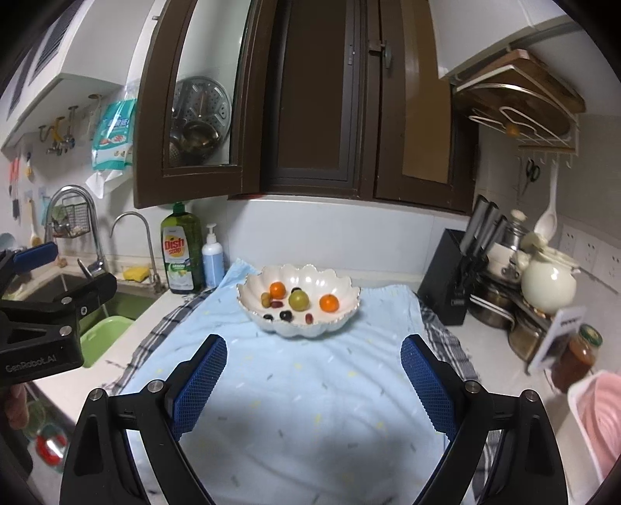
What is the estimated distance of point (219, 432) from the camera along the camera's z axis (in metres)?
0.258

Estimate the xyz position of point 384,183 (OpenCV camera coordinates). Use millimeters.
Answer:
(209, -247, 659)

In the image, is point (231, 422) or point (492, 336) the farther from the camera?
point (492, 336)

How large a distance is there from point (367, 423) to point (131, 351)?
0.468 metres

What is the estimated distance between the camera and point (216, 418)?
281mm

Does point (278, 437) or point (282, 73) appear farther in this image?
point (282, 73)

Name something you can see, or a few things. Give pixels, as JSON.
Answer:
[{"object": "scalloped bowl", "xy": [341, 315]}]

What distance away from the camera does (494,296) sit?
1.689ft

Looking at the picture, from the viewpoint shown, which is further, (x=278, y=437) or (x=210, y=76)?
(x=210, y=76)

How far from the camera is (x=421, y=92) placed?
0.550 meters

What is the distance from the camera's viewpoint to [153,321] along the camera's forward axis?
47.4cm

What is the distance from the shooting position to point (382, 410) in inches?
12.34

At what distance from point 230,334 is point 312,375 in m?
0.197

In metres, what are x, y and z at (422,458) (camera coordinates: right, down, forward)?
(0.149, 0.262, 0.224)

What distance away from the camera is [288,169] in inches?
28.82

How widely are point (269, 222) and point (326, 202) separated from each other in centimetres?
16.4

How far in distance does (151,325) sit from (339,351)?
0.435 metres

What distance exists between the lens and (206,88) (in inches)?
18.64
